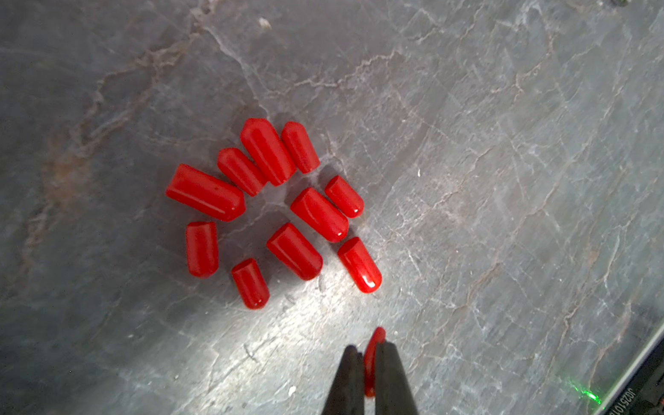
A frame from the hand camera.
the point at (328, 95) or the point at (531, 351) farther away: point at (531, 351)
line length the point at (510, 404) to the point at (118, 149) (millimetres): 249
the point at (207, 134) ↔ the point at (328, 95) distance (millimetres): 46
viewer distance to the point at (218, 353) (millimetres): 118
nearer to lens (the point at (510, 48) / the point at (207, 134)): point at (207, 134)
